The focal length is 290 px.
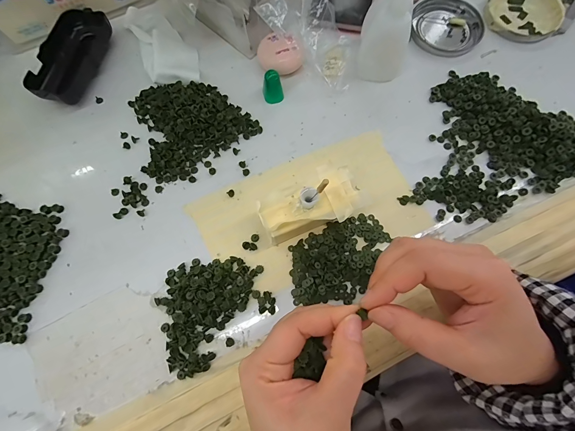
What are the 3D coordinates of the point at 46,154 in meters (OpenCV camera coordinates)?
(-0.242, -0.061, 0.290)

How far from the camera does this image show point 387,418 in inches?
10.80

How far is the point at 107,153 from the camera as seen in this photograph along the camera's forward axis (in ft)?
0.94

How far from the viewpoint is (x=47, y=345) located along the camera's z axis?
235 millimetres

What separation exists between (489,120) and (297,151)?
18.8 centimetres

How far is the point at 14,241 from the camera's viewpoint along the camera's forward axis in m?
0.26

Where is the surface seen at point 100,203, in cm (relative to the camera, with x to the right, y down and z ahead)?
(-17.5, -1.1, 27.0)

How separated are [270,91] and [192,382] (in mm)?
272

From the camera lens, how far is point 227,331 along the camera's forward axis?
0.780ft

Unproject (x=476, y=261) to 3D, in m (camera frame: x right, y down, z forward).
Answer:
(0.107, 0.026, 0.163)

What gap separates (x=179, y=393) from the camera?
0.730ft

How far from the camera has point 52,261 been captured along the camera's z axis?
25.5cm

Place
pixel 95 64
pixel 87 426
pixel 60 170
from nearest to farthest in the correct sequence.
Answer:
1. pixel 87 426
2. pixel 60 170
3. pixel 95 64

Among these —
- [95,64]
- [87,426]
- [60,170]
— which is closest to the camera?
[87,426]

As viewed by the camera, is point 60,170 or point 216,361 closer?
point 216,361

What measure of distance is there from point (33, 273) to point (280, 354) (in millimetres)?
231

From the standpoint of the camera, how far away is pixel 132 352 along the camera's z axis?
0.23m

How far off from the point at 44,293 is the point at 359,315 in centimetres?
26.4

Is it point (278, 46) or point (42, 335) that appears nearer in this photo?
point (42, 335)

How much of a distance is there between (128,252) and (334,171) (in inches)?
7.73

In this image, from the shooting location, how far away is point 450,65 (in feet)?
1.03

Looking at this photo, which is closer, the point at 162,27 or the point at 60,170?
the point at 60,170

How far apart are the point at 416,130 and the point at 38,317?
38.5cm
